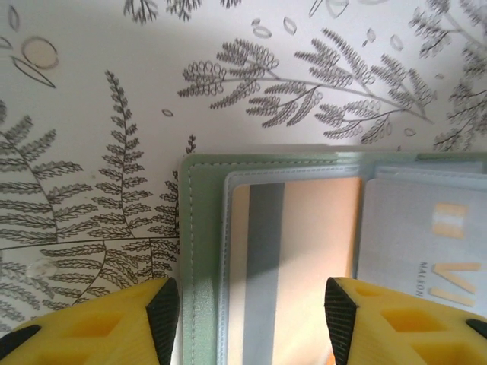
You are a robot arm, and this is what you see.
The along-axis distance from the fingertips to the whitish credit card at (x=426, y=243) works out to 1.7 cm.
The gripper-frame move from the fingertips to the tan-orange credit card at (x=300, y=243) is 1.9 cm to the right, 0.3 cm up and 2.1 cm forward.
The lateral move that lines the hand up with the whitish credit card at (x=426, y=243) is 6.4 cm to the right.
